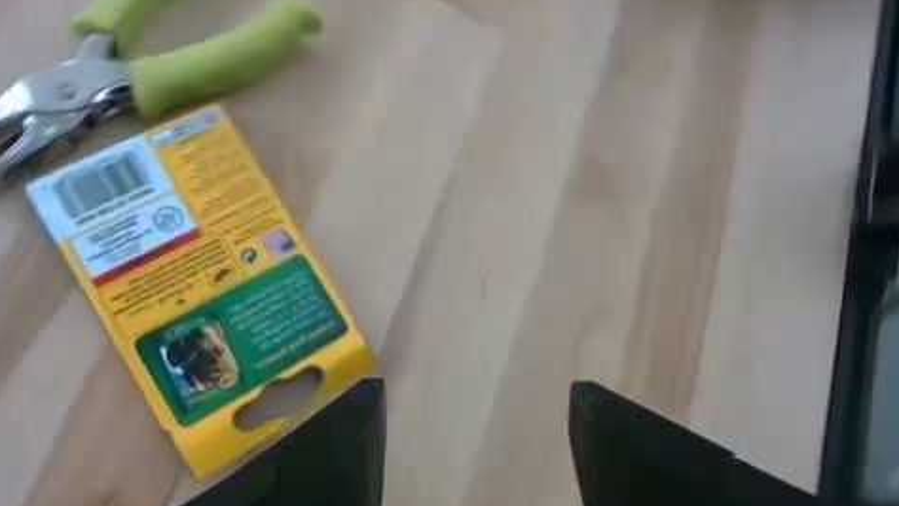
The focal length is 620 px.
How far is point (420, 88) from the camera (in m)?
0.26
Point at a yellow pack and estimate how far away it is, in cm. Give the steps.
Pixel: (200, 275)
Edges: (111, 335), (296, 227)
Apparent size = √((296 − 111)² + (335 − 227)²) = 214 px
Physical size ≈ 6.9 cm
Distance from the camera = focal length × physical size ÷ apparent size = 620 × 6.9 ÷ 214 = 20.0 cm
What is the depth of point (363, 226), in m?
0.23
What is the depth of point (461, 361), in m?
0.23
